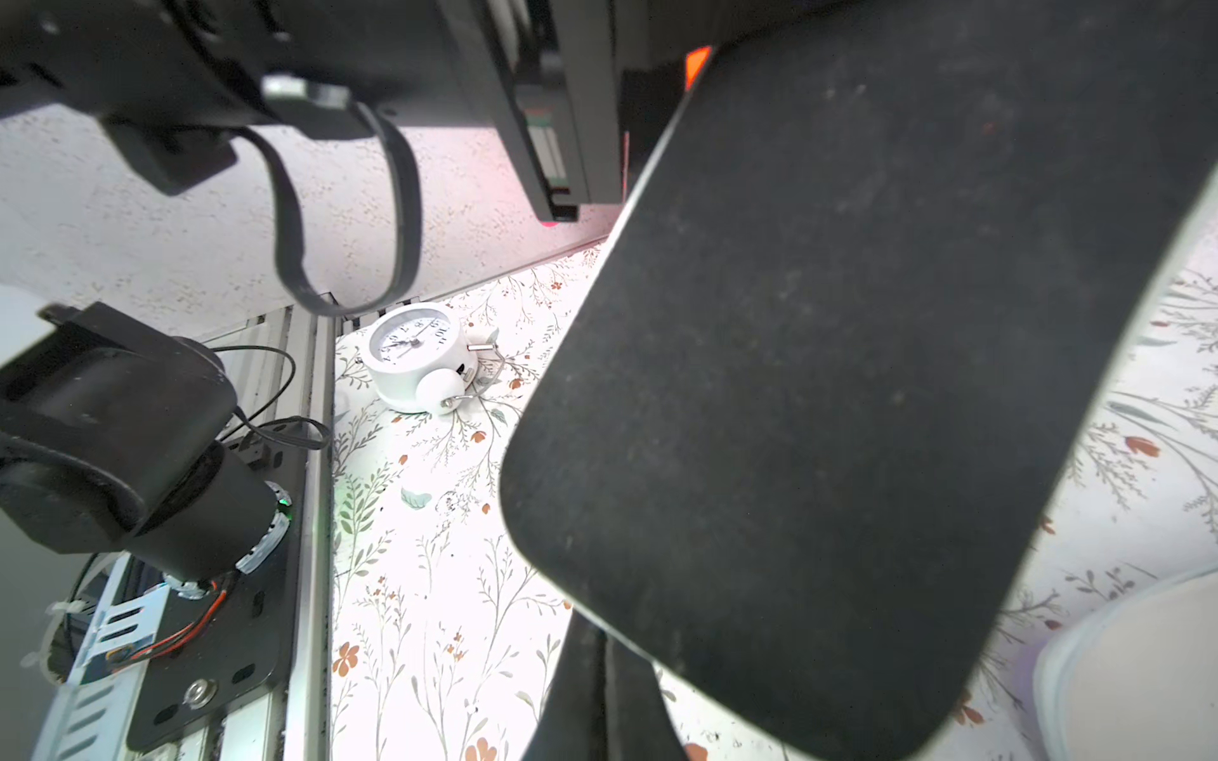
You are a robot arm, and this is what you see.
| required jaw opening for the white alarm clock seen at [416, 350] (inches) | 4 |
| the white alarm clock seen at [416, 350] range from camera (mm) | 355 |
